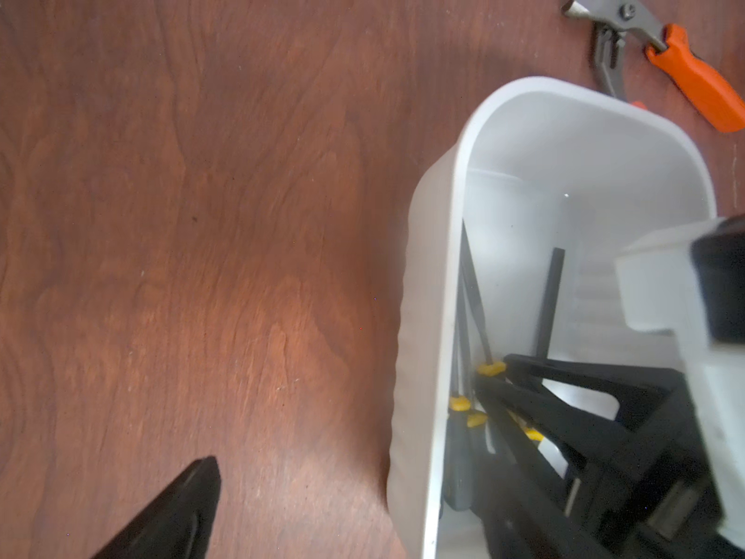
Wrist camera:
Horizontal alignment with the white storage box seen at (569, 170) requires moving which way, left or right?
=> Right, no doubt.
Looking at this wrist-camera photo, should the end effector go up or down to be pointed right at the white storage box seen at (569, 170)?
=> Go up.
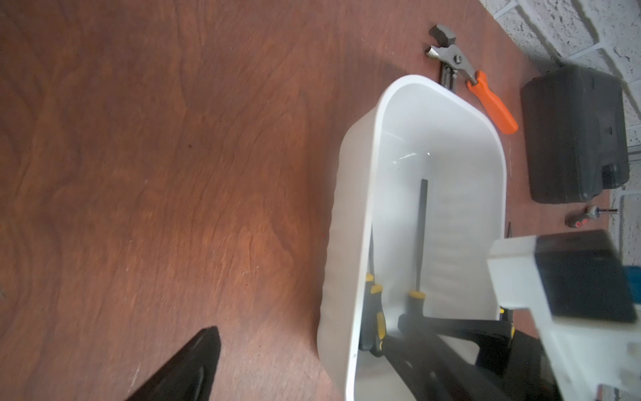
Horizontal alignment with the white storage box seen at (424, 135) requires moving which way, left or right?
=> Right, no doubt.
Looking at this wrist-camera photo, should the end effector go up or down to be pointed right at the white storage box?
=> Go up.
